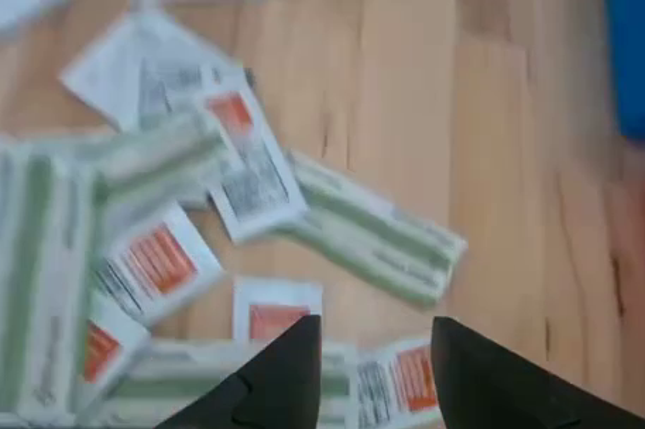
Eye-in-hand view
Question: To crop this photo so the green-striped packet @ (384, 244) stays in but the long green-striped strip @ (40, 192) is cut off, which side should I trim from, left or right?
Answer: Left.

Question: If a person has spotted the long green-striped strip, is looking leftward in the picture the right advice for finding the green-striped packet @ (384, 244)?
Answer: No.

